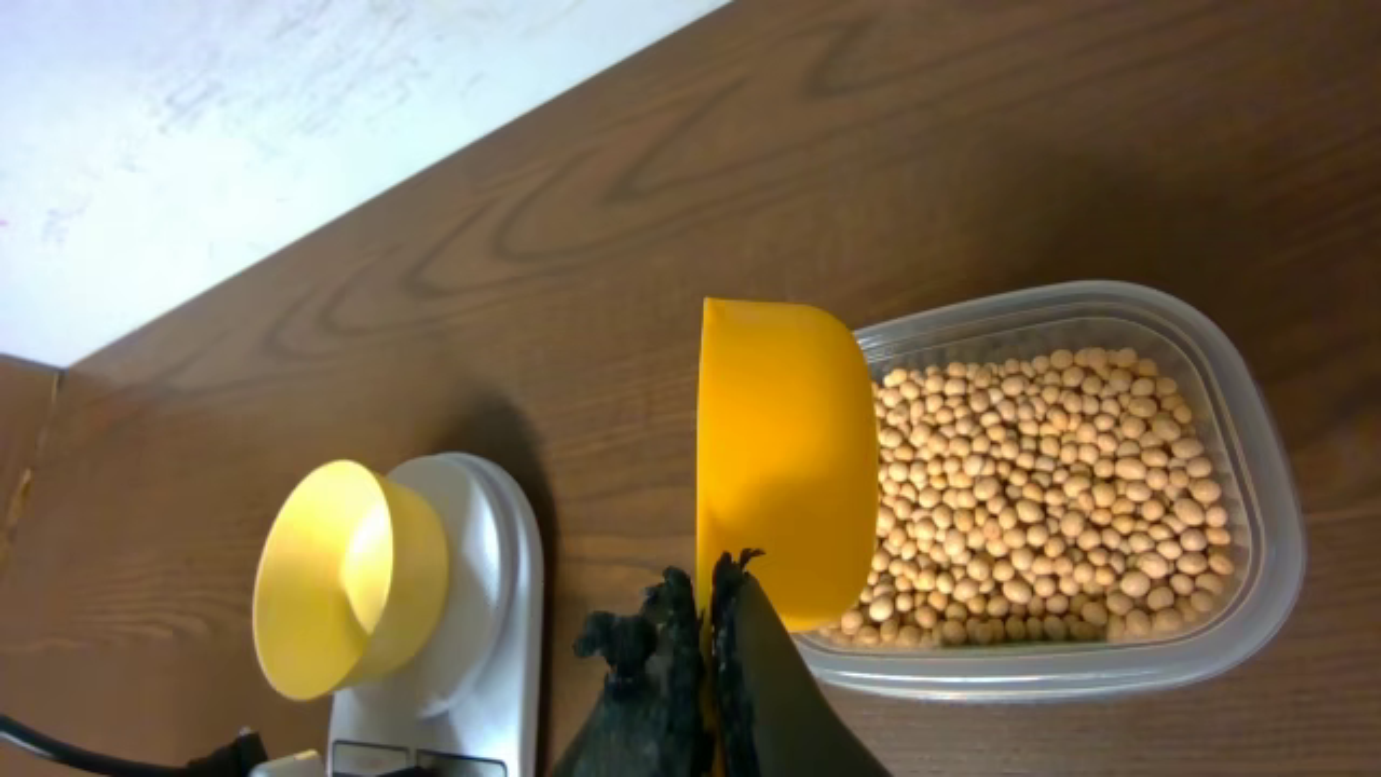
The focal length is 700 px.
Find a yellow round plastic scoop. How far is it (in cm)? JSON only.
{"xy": [352, 562], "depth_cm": 40.7}
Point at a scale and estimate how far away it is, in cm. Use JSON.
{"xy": [443, 719], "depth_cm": 36.4}
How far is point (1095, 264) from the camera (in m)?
0.28
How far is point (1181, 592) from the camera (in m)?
0.20
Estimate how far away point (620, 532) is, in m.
0.37
